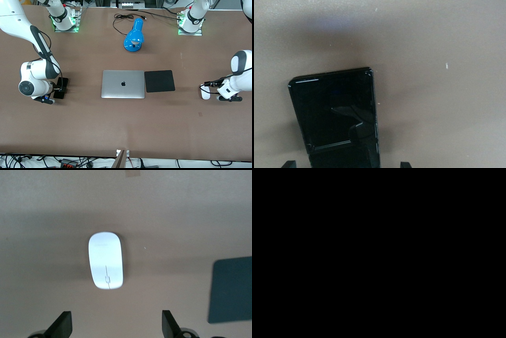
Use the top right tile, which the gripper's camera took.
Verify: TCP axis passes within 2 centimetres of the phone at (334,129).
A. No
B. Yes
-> A.
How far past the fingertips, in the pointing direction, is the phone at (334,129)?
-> 0.5 centimetres.
